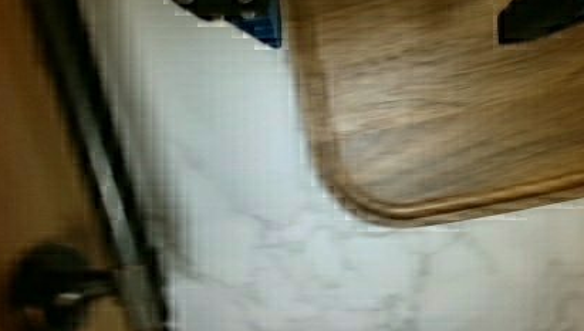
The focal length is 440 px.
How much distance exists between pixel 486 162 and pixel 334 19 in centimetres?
12.1

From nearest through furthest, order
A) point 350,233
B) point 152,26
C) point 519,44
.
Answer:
point 519,44, point 152,26, point 350,233

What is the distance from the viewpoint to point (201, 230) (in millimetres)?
295

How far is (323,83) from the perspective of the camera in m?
0.253

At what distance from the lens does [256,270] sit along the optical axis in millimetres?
298

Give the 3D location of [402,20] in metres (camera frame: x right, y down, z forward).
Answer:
(0.062, -0.081, 0.242)

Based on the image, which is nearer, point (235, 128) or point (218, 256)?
point (235, 128)

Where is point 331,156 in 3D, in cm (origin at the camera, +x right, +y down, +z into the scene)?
(2.4, -0.5, 26.2)

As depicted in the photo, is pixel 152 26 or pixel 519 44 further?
pixel 152 26

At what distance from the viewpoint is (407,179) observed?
0.855 feet

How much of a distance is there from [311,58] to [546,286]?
21.3 cm

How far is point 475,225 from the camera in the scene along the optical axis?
0.920ft

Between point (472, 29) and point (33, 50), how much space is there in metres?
0.238

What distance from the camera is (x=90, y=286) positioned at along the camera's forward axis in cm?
20.8

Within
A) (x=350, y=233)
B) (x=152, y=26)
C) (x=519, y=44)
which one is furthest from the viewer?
(x=350, y=233)

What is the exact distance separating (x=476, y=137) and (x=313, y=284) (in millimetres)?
141

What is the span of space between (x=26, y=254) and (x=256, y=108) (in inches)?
5.65

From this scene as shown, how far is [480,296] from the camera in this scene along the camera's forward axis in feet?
0.956

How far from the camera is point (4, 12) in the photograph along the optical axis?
21.9 centimetres

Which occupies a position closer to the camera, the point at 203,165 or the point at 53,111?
the point at 53,111

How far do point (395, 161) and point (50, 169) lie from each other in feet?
0.628

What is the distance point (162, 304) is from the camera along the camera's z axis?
213 millimetres

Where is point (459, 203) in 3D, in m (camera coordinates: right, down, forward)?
(0.100, 0.023, 0.261)
